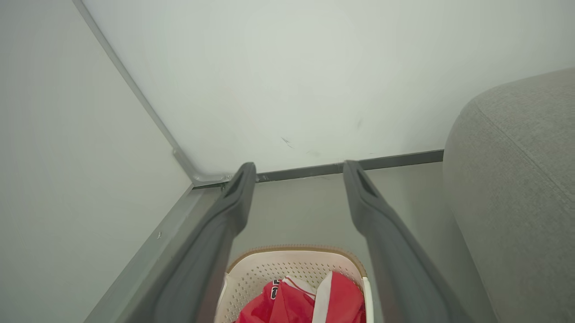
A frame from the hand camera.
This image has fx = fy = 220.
* **camera-nearest of the point at x=162, y=86 and the point at x=227, y=296:** The point at x=227, y=296.
* **distance from camera to the point at x=75, y=12:** 652 mm.
* **the point at x=112, y=209 depth (from camera):** 687 mm.
* **the point at x=400, y=124 vs the point at x=333, y=185 closest:** The point at x=400, y=124.
* **camera-to-point at x=376, y=64 distance:** 609 mm.
* **dist the point at x=162, y=86 to the point at x=333, y=185:** 735 mm.
